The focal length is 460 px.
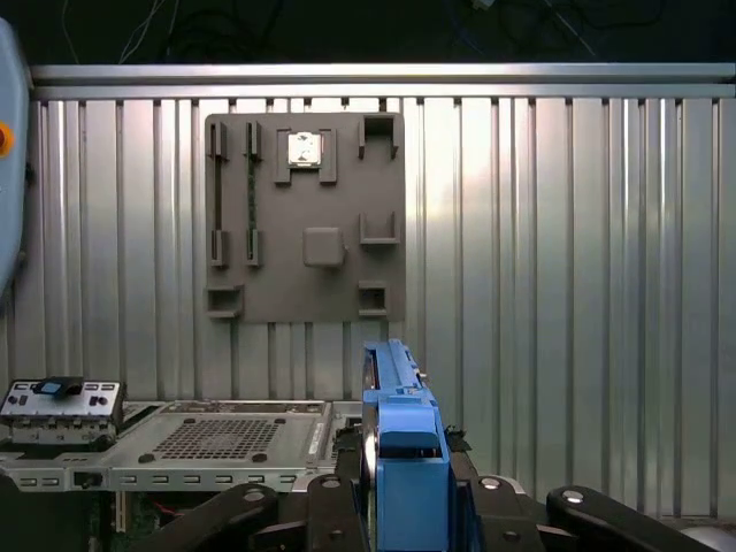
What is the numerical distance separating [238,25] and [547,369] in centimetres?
126.2

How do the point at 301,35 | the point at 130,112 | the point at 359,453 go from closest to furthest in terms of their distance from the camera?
the point at 359,453 < the point at 130,112 < the point at 301,35

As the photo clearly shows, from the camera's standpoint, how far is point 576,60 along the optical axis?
128.9 centimetres

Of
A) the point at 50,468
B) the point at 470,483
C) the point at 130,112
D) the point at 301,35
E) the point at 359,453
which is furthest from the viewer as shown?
the point at 301,35

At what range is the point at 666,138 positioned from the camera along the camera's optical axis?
48.4 centimetres

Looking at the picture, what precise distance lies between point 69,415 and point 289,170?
286 millimetres

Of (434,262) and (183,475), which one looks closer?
(183,475)

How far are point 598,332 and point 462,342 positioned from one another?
147mm

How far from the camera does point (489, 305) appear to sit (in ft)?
1.587

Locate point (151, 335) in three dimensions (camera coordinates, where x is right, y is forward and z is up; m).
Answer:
(-0.230, 0.479, -0.057)

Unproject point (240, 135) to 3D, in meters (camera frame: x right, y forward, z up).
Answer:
(-0.131, 0.466, 0.151)

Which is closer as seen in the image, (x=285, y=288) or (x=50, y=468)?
(x=50, y=468)

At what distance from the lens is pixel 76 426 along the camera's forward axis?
0.357 m

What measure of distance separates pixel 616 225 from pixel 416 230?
21.5cm

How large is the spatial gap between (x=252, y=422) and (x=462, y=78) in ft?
1.319

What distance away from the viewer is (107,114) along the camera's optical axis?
0.473 m

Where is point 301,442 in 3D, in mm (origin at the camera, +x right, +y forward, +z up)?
(-52, 358, -127)

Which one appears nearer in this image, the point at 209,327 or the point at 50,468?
the point at 50,468

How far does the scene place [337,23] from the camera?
1271 millimetres

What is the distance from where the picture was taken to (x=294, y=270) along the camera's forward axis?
47.4 centimetres

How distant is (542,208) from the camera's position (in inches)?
19.00

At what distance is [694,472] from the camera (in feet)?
1.609

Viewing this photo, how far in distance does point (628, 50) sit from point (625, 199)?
1.097 meters
